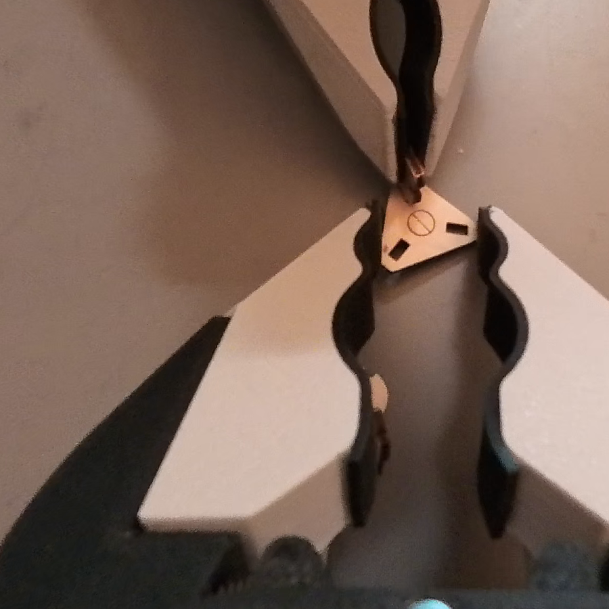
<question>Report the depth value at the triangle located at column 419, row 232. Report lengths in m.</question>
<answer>0.147 metres.</answer>
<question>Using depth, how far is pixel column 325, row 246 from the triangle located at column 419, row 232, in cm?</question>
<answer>4.3 centimetres.</answer>
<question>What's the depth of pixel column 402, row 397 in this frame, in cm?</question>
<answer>14.8 centimetres.</answer>
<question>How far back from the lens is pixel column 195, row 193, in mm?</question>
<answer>167 millimetres.</answer>
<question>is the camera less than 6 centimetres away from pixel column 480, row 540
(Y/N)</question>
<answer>N.</answer>
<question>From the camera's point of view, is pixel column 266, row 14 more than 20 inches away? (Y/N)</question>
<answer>N.</answer>
